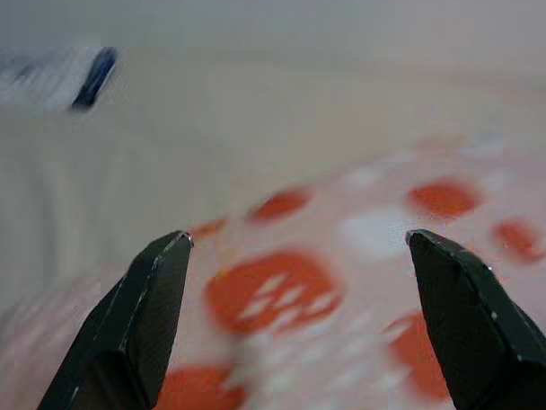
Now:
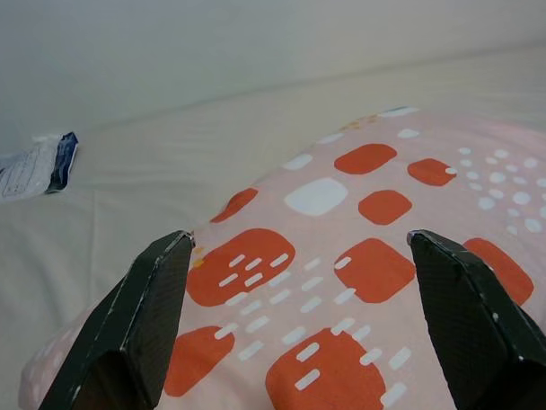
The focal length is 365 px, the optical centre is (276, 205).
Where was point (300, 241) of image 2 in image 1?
[349, 286]
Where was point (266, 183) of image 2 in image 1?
[319, 192]
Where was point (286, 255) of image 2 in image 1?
[329, 299]
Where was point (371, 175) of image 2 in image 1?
[446, 224]
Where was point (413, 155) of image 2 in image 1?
[500, 210]
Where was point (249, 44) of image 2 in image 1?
[327, 12]
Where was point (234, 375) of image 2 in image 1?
out of view
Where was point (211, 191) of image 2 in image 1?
[244, 166]
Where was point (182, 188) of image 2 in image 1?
[214, 152]
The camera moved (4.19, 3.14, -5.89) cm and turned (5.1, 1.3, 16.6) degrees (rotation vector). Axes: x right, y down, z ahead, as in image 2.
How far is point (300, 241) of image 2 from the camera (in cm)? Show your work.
In image 1: (349, 286)
Lens distortion: small
With the camera's turn undone = (349, 286) rotated by (-5.1, -1.3, -16.6) degrees = (367, 296)
Disparity in x = 367 - 300 = 67 px
Pixels from centre = 367 - 276 = 91 px
Depth = (focal length · move right - pixels from centre · move ahead) / disparity = (365 · 4.19 - 91 · (-5.89)) / 67 = (1529.35 - (-535.99)) / 67 = 2065.34 / 67 = 30.8 cm
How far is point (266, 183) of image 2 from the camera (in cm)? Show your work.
In image 1: (319, 192)
Lens distortion: small
With the camera's turn undone = (319, 192) rotated by (-5.1, -1.3, -16.6) degrees = (310, 214)
Disparity in x = 310 - 266 = 44 px
Pixels from centre = 310 - 276 = 34 px
Depth = (focal length · move right - pixels from centre · move ahead) / disparity = (365 · 4.19 - 34 · (-5.89)) / 44 = (1529.35 - (-200.26)) / 44 = 1729.61 / 44 = 39.3 cm
